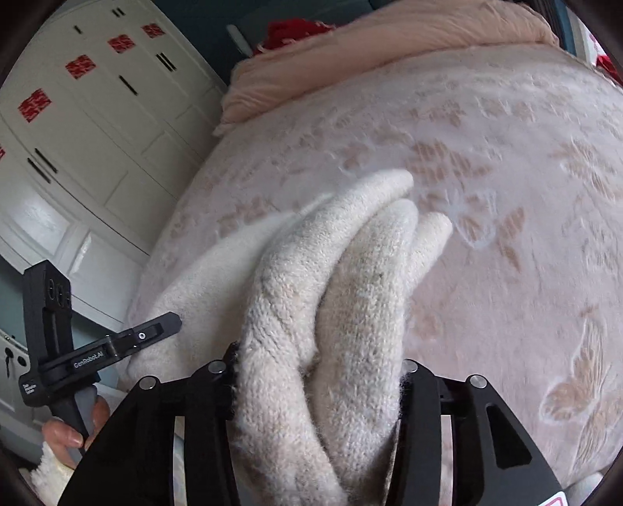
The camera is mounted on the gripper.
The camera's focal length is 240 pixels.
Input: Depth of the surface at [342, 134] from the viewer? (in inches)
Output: Approximately 17 in.
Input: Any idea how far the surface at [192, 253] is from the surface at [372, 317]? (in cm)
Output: Somewhere around 46 cm.
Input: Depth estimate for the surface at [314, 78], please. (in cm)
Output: It's roughly 68 cm from the lens.
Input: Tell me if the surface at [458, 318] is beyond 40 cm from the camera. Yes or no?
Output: No
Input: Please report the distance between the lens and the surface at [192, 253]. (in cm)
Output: Roughly 45 cm from the viewpoint.
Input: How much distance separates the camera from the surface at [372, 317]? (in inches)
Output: It's roughly 3 in from the lens.
